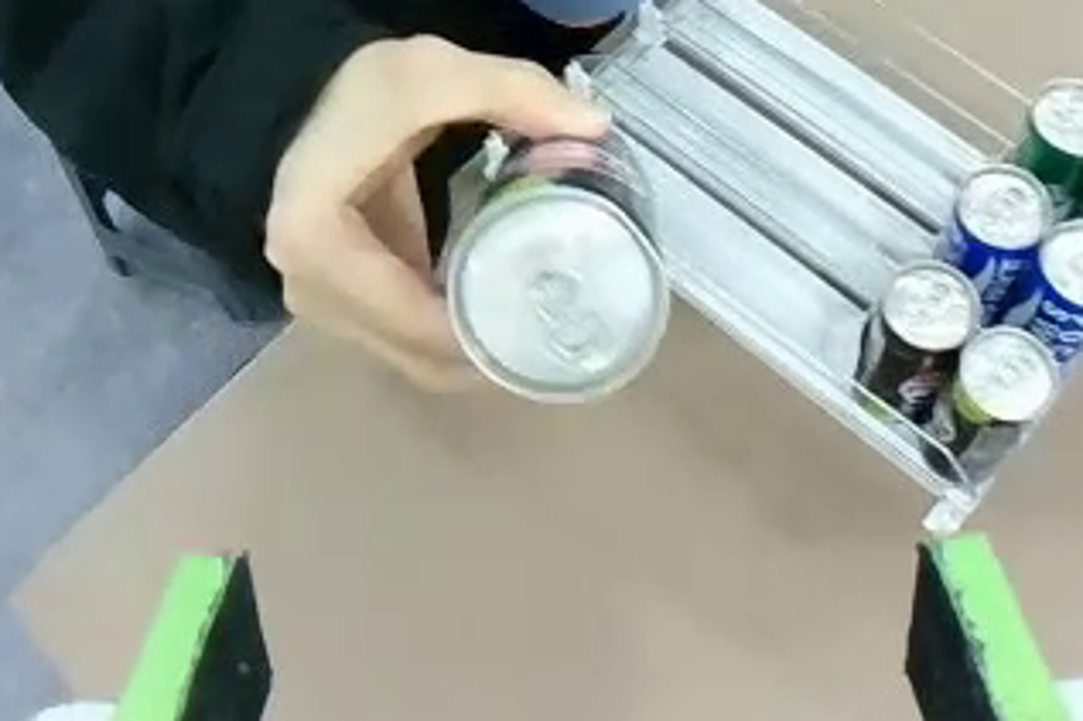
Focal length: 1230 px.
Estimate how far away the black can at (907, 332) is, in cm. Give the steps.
Physical span ≈ 4.9 cm
Opposite edges: (871, 314), (954, 355)
Span in the image = √((954 - 871)² + (355 - 314)²) = 93 px
Distance from the camera = focal length × physical span / span in the image = 1230 × 4.9 / 93 = 64.8 cm
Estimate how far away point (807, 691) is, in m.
0.643
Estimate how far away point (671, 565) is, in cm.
68.4
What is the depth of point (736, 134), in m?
0.823
